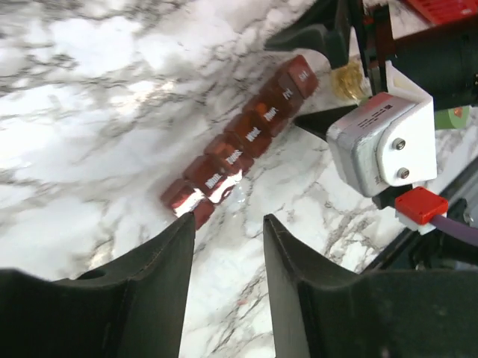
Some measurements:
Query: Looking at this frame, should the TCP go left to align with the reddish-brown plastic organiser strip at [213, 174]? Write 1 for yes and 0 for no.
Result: 1
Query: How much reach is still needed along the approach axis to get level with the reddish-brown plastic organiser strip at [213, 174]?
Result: 8.3 cm forward.
